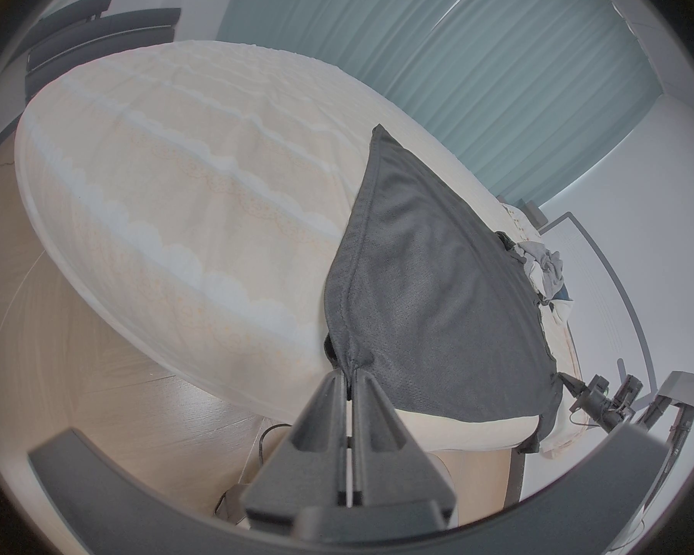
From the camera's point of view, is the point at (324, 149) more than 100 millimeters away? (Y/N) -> Y
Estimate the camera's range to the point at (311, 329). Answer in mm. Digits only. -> 106
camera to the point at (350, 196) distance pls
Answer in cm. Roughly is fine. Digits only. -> 18
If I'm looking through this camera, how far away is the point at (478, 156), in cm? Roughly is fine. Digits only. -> 123
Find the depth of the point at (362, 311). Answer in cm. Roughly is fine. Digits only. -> 12
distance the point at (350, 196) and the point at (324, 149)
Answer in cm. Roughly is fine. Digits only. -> 7
